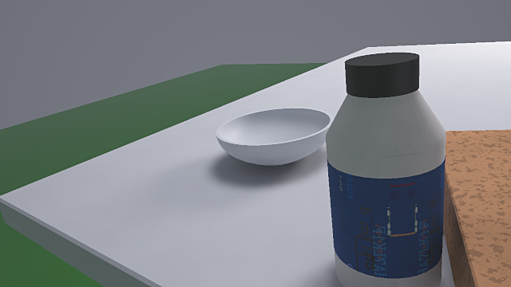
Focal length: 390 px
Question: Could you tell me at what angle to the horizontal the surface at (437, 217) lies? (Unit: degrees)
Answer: 89°

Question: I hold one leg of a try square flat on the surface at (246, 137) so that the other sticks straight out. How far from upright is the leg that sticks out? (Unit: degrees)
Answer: 40°

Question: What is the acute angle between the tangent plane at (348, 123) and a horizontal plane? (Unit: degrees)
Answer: 59°

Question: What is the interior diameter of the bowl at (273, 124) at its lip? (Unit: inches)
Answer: 3.9 inches

